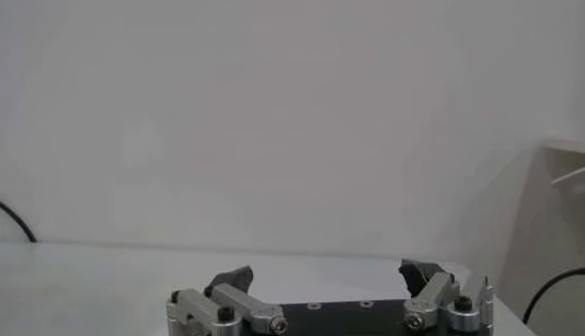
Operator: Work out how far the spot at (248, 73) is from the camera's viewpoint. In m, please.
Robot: 0.567 m
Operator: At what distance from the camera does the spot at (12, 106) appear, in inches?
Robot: 23.1 in
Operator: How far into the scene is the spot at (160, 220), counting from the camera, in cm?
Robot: 61.6 cm
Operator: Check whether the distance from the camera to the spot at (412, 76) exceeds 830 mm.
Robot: no
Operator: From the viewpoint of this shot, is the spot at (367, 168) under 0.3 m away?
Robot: no
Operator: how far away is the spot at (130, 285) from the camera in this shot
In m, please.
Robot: 0.487 m
